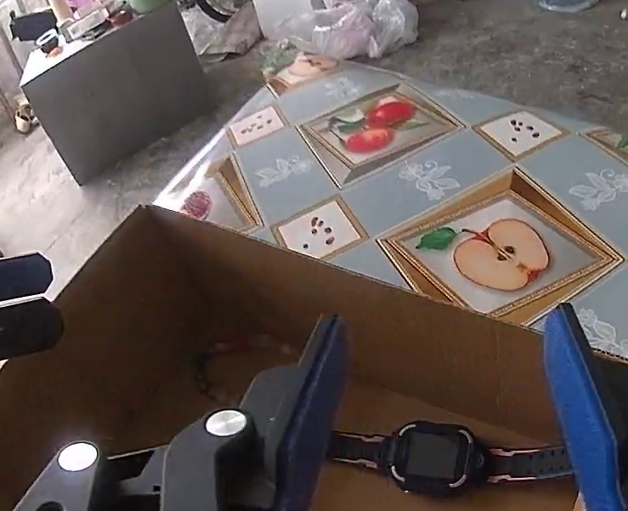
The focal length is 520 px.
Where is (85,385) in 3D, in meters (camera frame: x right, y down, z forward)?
(-0.159, 0.089, 0.325)

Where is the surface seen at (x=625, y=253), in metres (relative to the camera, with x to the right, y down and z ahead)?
(0.218, 0.003, 0.322)

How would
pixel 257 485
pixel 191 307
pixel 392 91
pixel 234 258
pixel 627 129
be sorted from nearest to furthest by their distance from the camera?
pixel 257 485 → pixel 234 258 → pixel 191 307 → pixel 392 91 → pixel 627 129

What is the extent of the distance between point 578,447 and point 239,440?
0.059m

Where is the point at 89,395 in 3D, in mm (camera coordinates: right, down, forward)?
(-158, 97, 329)

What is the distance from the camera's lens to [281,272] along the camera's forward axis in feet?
0.928

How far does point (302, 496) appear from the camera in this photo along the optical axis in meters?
0.078

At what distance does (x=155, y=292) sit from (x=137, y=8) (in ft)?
4.493

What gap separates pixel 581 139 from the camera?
41.1 cm

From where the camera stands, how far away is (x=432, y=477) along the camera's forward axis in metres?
0.259

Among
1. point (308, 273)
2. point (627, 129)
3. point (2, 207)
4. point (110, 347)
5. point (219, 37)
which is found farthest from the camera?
point (219, 37)

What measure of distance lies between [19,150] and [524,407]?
2.378 m

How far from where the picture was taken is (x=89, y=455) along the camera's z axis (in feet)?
0.257

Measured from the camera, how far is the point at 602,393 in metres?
0.080

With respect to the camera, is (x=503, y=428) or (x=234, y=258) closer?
(x=503, y=428)

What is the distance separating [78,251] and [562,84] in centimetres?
146.1

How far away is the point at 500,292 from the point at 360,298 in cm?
13.8

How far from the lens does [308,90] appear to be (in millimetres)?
611

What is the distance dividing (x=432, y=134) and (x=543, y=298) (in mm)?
218

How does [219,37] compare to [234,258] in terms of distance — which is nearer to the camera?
[234,258]

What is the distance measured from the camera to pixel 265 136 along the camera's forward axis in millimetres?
565

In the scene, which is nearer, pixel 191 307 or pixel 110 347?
pixel 110 347

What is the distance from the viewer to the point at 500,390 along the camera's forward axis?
0.240 meters
